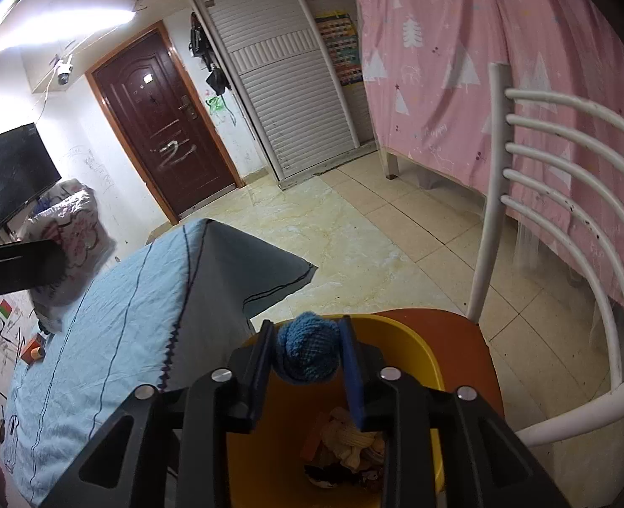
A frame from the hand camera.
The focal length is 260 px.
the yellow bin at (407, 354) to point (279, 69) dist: 201.6 cm
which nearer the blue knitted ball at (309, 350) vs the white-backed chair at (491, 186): The blue knitted ball
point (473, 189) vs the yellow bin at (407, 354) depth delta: 73.2 cm
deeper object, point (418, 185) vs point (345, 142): Point (345, 142)
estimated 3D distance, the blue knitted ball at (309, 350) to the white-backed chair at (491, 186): 33.0 cm
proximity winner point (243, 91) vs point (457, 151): Point (457, 151)
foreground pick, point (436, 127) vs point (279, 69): Point (436, 127)
